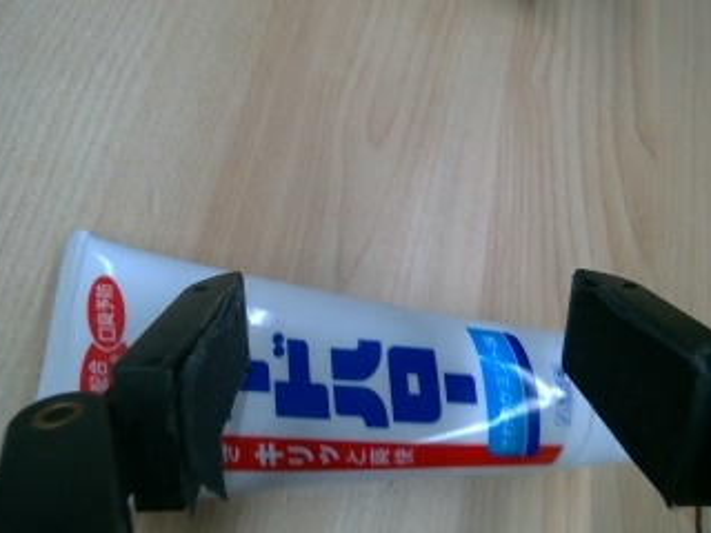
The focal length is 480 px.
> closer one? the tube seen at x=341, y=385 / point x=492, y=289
the tube seen at x=341, y=385
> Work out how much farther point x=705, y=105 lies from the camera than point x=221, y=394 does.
6.4 in
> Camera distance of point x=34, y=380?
4.4 in
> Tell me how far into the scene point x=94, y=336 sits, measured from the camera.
4.1 in
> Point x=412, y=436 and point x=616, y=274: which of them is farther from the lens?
point x=616, y=274
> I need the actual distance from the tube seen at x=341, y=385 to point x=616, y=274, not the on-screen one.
5.4 in
